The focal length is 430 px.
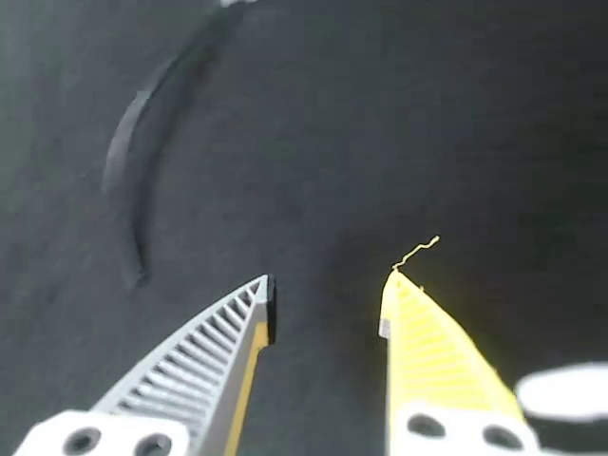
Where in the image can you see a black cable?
(128, 180)

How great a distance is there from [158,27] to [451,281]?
177mm

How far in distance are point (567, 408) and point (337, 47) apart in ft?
0.489

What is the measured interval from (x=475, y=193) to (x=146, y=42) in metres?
0.166

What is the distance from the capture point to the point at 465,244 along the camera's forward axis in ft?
0.476

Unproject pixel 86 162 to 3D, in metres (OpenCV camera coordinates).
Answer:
(-0.098, -0.029, 0.205)

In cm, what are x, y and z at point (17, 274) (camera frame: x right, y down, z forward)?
(-13.0, 2.4, 20.4)

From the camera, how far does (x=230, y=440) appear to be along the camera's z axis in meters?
0.090

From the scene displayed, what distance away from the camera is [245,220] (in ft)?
0.565

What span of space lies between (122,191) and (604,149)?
18.6 centimetres

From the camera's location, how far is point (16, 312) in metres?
0.199

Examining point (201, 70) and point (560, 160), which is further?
point (201, 70)

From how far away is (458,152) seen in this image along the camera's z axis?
6.00 inches

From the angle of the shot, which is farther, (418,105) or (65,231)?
(65,231)

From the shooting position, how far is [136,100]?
0.668 ft

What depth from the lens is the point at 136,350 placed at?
0.175m

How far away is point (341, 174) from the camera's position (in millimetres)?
164

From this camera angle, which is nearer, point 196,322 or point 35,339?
point 196,322
